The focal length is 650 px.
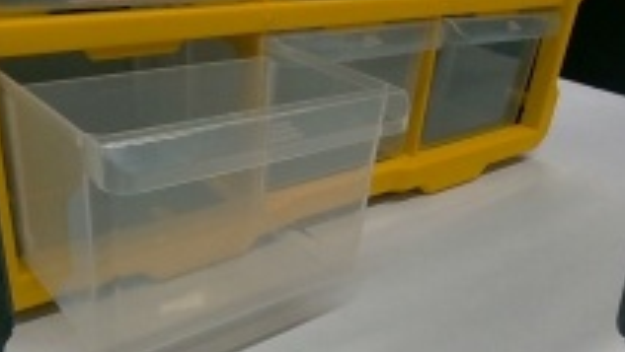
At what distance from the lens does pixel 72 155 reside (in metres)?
0.183

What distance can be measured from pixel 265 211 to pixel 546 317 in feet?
0.513

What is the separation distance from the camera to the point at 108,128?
25.2cm

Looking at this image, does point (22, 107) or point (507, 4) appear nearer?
point (22, 107)

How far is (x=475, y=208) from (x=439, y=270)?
0.085 m

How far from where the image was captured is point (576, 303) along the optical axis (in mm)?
318

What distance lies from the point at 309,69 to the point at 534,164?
0.271 meters

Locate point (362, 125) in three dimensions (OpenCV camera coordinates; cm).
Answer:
(1.7, -1.7, 22.9)

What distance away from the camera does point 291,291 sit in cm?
25.5

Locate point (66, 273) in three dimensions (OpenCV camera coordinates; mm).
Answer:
(-83, 33, 210)

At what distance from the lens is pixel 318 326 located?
278mm

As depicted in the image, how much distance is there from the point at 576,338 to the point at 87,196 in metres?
0.223

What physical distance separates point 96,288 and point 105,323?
14 millimetres

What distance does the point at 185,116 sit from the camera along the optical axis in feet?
0.879

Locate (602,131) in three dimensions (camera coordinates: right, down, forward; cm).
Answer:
(24.4, -3.6, 56.5)

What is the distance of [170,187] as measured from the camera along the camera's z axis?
0.199m

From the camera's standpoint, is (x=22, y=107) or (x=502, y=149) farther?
(x=502, y=149)

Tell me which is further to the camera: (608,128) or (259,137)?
(608,128)

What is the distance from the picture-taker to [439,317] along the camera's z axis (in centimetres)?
29.4

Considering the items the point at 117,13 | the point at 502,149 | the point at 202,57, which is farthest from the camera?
the point at 502,149

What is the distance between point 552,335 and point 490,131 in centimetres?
19.7

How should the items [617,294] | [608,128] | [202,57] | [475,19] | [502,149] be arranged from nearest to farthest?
1. [202,57]
2. [617,294]
3. [475,19]
4. [502,149]
5. [608,128]

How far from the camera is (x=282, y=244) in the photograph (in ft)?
0.793
